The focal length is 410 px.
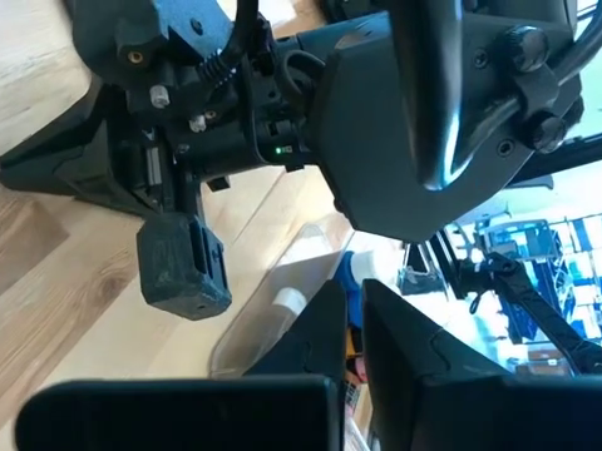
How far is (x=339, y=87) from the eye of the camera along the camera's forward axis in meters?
0.118

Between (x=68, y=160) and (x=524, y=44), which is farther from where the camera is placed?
(x=68, y=160)

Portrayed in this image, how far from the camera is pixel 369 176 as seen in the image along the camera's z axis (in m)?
0.132

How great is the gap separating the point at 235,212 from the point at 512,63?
0.257 metres

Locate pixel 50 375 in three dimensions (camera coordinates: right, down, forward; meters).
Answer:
(-0.125, 0.075, 0.206)

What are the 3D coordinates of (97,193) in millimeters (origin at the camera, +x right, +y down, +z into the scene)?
(-100, -16, 202)

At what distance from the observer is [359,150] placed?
12.7cm

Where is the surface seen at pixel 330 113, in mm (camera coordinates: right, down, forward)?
(9, -33, 121)

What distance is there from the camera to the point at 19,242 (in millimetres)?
209

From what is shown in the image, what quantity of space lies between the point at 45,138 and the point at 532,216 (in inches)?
198.91

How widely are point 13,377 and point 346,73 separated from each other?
7.94 inches

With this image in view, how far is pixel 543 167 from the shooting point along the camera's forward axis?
660mm

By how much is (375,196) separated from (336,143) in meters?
0.023

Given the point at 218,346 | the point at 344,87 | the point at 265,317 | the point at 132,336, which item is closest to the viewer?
the point at 344,87

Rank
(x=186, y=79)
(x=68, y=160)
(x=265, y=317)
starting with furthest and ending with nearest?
(x=265, y=317) > (x=68, y=160) > (x=186, y=79)

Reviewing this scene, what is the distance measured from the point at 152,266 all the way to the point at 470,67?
0.139 m

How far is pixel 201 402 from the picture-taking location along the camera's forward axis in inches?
1.66

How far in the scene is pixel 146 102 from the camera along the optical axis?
158mm

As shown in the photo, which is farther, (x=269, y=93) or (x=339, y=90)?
(x=269, y=93)

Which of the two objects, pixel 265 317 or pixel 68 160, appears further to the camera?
pixel 265 317

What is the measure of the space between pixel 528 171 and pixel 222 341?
0.602 metres

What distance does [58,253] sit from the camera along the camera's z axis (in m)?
0.223

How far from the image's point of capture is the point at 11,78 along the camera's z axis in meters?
0.225
